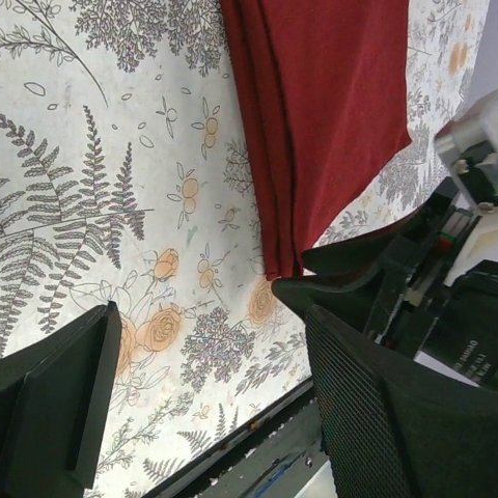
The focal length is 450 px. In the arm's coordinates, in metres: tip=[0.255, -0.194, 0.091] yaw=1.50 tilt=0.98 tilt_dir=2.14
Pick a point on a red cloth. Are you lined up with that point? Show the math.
Red cloth: at (319, 51)
Spot straight below the gripper: (70, 255)
Gap right in the picture ~ 0.195 m
Gap up in the picture ~ 0.094 m
Picture right, in the arm's axes = (cos(yaw), sin(yaw)) = (cos(1.50), sin(1.50)) = (0.071, 0.997)
Picture up, in the arm's axes = (-sin(yaw), cos(yaw)) = (-0.997, 0.071)
Move = gap right * picture right + gap up * picture up = 0.195 * (0.071, 0.997) + 0.094 * (-0.997, 0.071) = (-0.080, 0.201) m
Target = tip + move = (0.255, -0.194) + (-0.080, 0.201) = (0.175, 0.007) m
Distance to move = sqrt((-0.080)**2 + 0.201**2) = 0.216 m
Lined up (within 0.02 m)? 0.216 >= 0.02, so no
